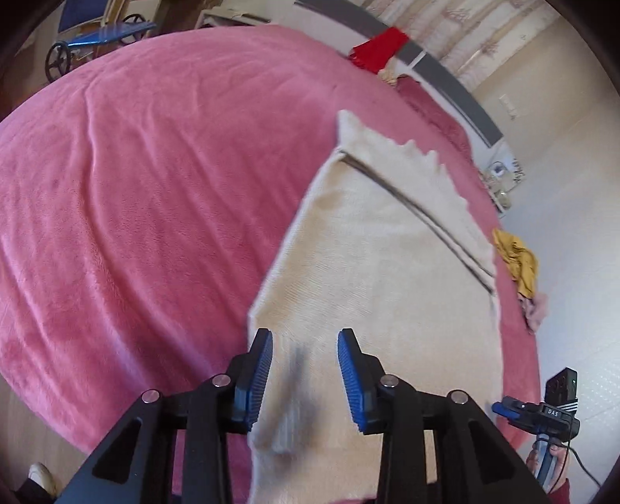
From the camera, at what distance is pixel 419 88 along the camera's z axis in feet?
4.14

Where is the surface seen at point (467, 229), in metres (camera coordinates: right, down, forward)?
(0.327, -0.052, 0.423)

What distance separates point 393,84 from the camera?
1242 millimetres

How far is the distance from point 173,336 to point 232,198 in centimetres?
12.3

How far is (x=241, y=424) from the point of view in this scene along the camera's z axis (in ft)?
0.21

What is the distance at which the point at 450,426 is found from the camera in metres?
0.05

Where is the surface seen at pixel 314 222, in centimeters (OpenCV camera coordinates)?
(0.4, -2.7, 22.1)

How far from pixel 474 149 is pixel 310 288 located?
2.17 meters

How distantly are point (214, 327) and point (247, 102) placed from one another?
1.042ft

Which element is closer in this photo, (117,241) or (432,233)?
(117,241)

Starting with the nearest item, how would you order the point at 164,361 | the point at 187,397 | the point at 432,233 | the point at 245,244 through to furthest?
the point at 187,397 → the point at 164,361 → the point at 245,244 → the point at 432,233

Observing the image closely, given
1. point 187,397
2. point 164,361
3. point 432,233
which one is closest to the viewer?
point 187,397

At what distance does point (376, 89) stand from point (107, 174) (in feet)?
3.60

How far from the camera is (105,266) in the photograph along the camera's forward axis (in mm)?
119

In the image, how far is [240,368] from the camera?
0.09m

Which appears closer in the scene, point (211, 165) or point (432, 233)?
point (211, 165)

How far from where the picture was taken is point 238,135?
0.25 metres

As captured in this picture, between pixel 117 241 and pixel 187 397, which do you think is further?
pixel 117 241

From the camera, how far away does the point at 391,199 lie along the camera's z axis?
0.31m

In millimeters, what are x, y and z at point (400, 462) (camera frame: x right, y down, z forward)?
(25, 54, 42)

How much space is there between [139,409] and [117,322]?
3.17 inches

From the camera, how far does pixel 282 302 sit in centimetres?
17.8

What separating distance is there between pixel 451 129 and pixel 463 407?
1795 mm
